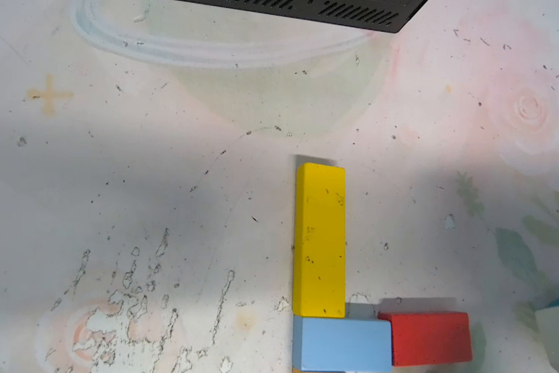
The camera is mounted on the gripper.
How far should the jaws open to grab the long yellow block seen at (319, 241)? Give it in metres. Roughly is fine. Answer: 0.03 m
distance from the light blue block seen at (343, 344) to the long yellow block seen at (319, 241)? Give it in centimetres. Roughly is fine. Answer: 6 cm
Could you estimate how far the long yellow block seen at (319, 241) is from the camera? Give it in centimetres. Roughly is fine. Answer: 21 cm
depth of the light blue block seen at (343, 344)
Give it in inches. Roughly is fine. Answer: 8 in
